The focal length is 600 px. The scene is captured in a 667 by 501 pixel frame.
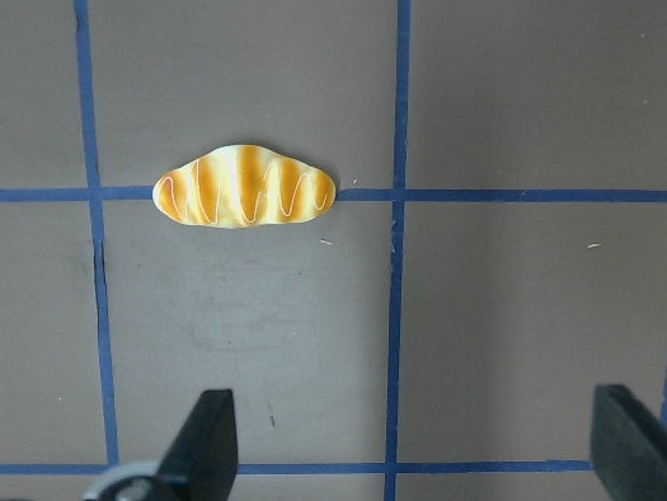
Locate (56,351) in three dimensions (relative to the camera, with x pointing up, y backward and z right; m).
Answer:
(-0.084, -0.510, -0.230)

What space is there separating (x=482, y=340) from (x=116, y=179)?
1.066 ft

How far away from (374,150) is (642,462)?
1.239 ft

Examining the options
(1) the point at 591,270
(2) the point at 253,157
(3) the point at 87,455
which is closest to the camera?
(2) the point at 253,157

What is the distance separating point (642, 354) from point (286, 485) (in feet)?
1.08

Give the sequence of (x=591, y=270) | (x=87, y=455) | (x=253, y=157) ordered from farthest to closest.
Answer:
(x=87, y=455) > (x=591, y=270) > (x=253, y=157)

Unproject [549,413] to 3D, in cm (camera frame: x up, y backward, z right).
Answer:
(-14.3, -50.8, 18.9)

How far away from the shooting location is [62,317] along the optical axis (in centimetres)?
50.4

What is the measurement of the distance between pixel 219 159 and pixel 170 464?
35.6 cm

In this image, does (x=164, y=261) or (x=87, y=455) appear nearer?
(x=164, y=261)

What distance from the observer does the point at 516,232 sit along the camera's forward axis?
47.8 cm

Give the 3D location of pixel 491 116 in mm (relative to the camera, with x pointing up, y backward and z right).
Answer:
(105, -461, 124)

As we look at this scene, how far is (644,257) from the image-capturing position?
1.568ft

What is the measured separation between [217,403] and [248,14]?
384 mm

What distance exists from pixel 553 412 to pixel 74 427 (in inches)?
16.30

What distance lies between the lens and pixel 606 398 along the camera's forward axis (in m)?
0.13

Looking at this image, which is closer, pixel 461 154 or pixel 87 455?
pixel 461 154

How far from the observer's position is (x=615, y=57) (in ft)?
1.47

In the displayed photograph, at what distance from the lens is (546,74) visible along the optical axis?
0.45 metres

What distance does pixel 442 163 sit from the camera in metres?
0.47

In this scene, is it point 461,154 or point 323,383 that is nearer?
point 461,154

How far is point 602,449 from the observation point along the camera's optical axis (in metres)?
0.13

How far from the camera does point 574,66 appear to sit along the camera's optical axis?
0.45 metres
